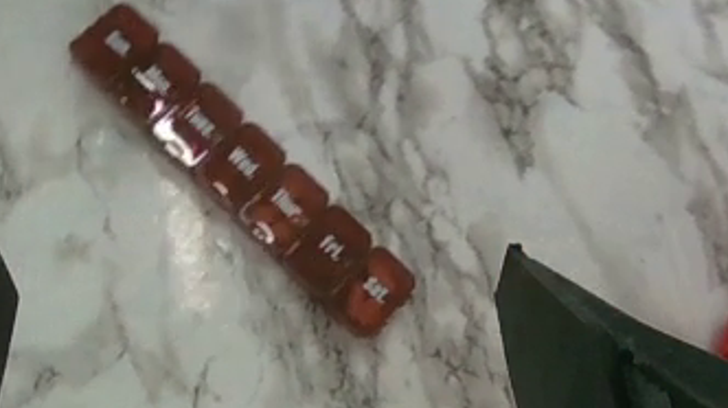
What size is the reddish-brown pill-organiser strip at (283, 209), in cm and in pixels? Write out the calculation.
Real size ≈ 19.8 cm
Edges: (94, 25), (393, 315)
Size in the image = sqrt((393 - 94)^2 + (315 - 25)^2) = 417 px
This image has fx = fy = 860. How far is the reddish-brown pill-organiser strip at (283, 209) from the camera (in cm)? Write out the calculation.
Depth = focal length * real size / size in the image = 860 * 19.8 / 417 = 40.8 cm
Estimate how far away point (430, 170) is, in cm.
45.3
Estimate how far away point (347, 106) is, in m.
0.454
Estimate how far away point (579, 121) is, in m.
0.478
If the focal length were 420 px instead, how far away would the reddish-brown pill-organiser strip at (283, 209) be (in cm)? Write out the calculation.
Depth = focal length * real size / size in the image = 420 * 19.8 / 417 = 19.9 cm
